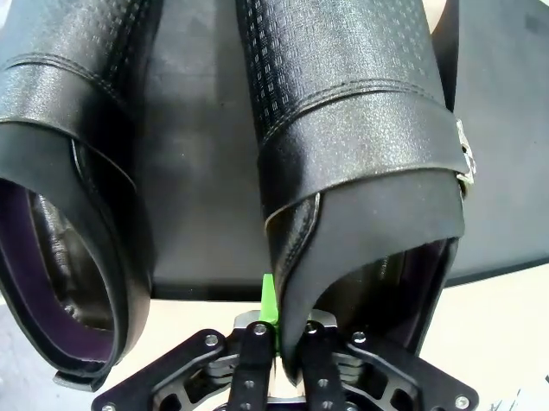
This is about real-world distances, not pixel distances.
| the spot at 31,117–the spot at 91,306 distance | 123 mm |
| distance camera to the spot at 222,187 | 178 mm |
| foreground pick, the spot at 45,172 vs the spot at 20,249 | The spot at 45,172 |
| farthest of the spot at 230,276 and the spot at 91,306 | The spot at 230,276 |
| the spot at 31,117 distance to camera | 68 mm |
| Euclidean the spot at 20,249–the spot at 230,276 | 131 mm |
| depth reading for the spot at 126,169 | 110 mm |
